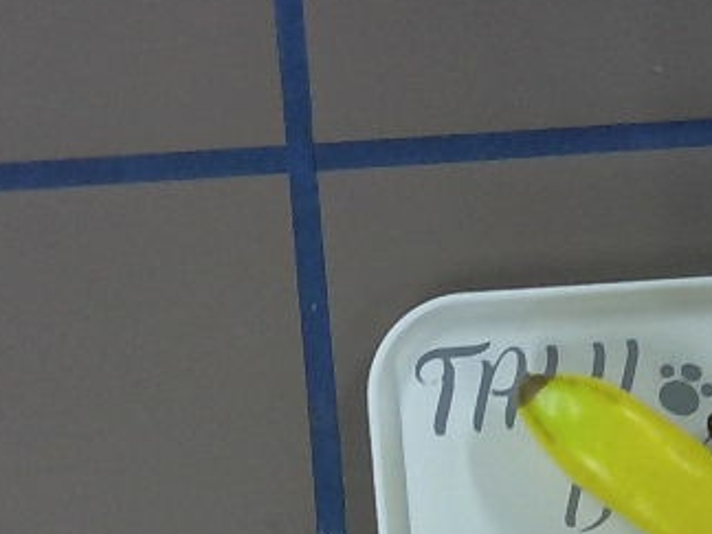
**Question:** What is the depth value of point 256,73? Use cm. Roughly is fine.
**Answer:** 36 centimeters.

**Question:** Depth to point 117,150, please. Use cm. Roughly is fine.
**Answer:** 36 centimeters.

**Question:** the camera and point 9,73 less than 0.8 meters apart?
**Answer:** Yes.

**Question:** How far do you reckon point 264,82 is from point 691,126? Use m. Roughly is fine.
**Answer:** 0.15 meters.

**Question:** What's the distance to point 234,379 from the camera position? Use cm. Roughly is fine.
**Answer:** 35 centimeters.

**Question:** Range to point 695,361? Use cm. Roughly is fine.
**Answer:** 35 centimeters.

